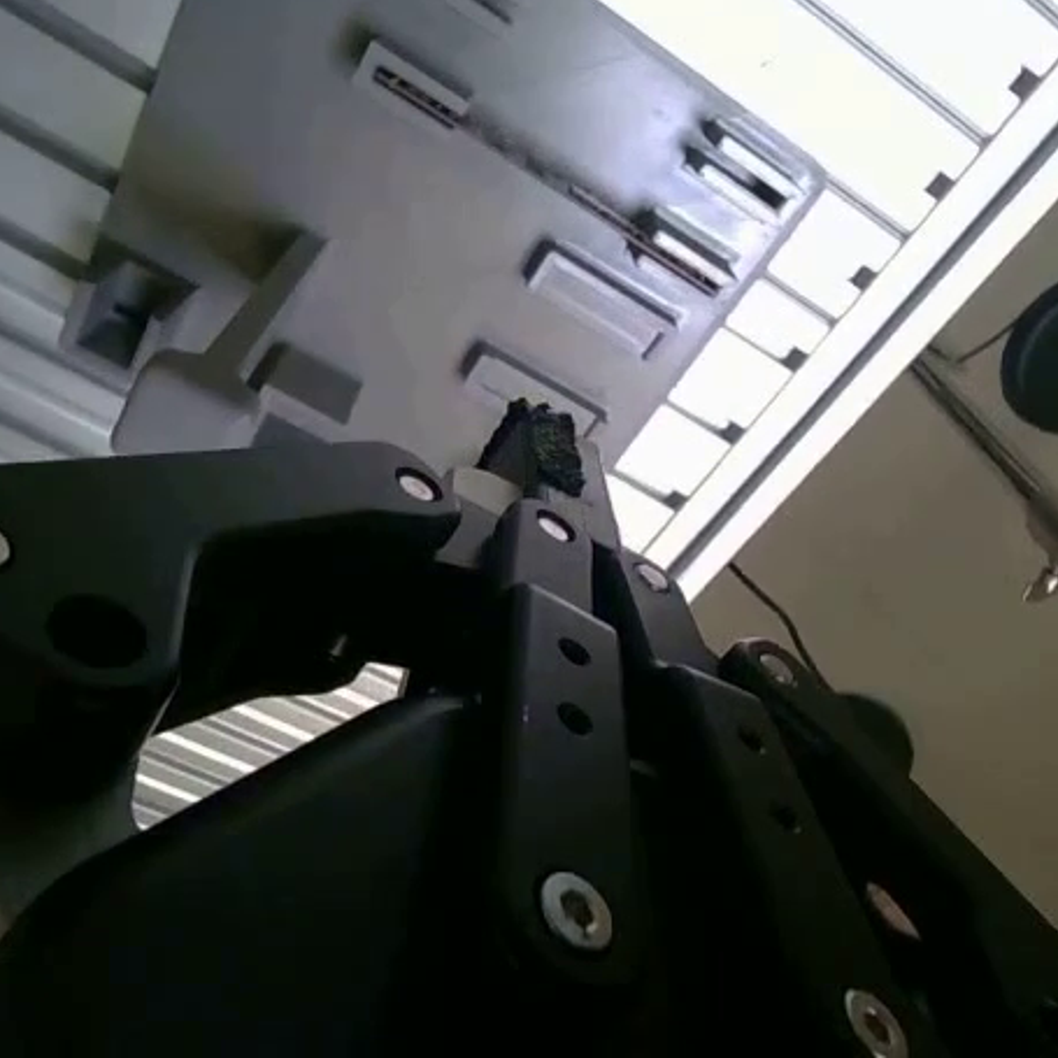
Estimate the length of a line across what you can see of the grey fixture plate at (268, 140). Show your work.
Actual size ≈ 21.4 cm
Edge pixels: (169, 50), (698, 347)
Size in the image = √((698 - 169)² + (347 - 50)²) = 607 px
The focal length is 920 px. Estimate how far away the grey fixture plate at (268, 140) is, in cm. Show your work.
Depth = focal length · actual size / size in the image = 920 · 21.4 / 607 = 32.4 cm
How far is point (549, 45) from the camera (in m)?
0.301
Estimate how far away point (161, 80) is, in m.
0.311
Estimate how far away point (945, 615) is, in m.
1.437
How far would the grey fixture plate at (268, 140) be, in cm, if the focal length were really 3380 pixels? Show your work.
Depth = focal length · actual size / size in the image = 3380 · 21.4 / 607 = 119.2 cm
